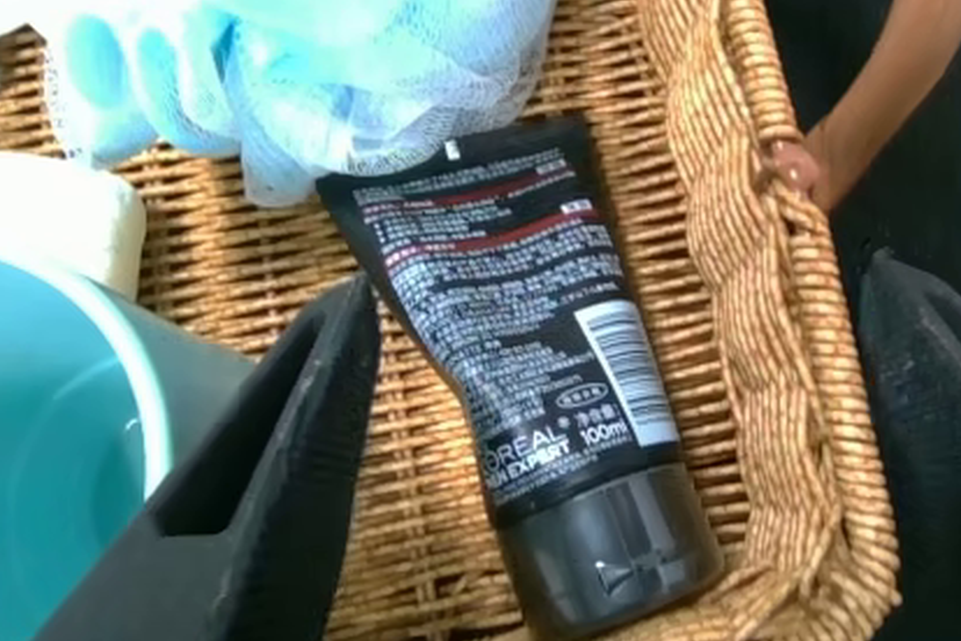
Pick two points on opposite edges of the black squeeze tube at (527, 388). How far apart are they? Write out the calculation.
Physical size ≈ 12.5 cm
Edge pixels: (448, 145), (607, 630)
Apparent size = √((607 − 448)² + (630 − 145)²) = 510 px
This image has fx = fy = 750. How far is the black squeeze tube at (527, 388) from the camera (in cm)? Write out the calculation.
Distance = focal length × physical size ÷ apparent size = 750 × 12.5 ÷ 510 = 18.4 cm
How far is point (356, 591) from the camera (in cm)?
19.7
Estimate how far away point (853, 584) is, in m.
0.144
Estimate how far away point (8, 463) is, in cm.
16.2
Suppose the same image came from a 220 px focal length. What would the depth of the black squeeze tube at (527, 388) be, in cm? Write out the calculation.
Distance = focal length × physical size ÷ apparent size = 220 × 12.5 ÷ 510 = 5.4 cm
